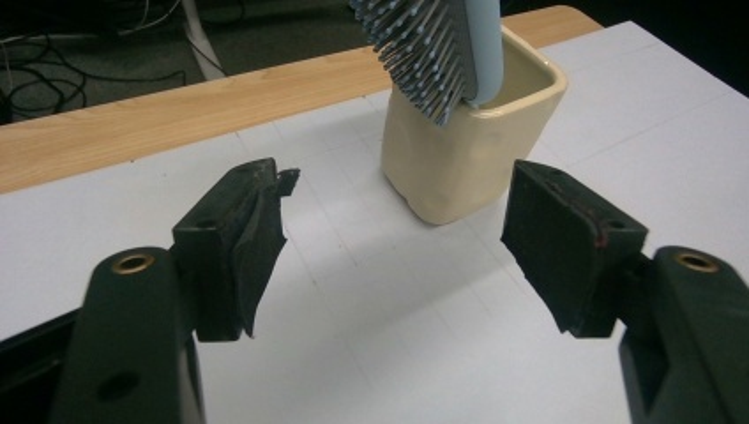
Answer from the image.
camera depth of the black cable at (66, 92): 1258 mm
